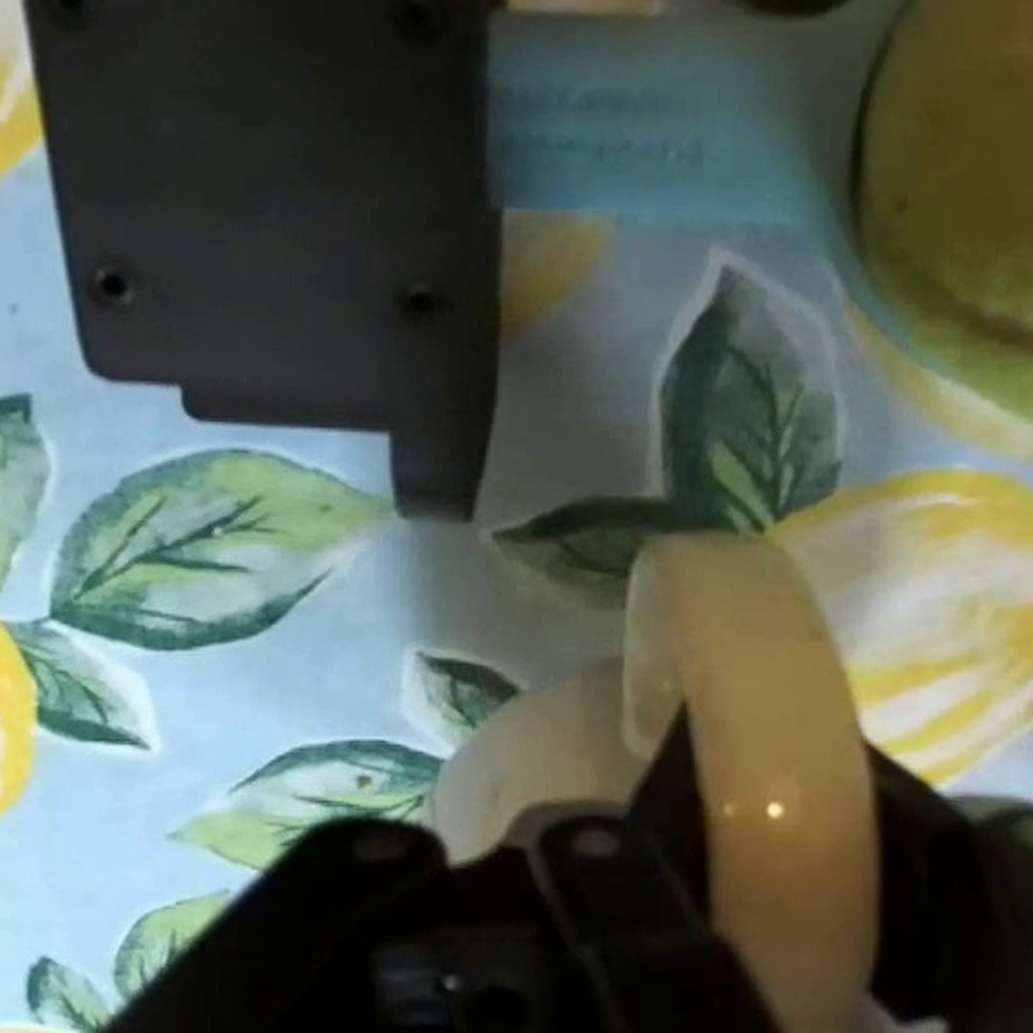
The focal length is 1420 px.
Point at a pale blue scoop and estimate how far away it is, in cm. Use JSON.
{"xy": [662, 118], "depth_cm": 16.3}
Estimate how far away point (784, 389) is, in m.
0.22
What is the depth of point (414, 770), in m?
0.27
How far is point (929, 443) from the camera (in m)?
0.23
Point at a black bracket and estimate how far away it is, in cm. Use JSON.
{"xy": [258, 31], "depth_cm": 14.6}
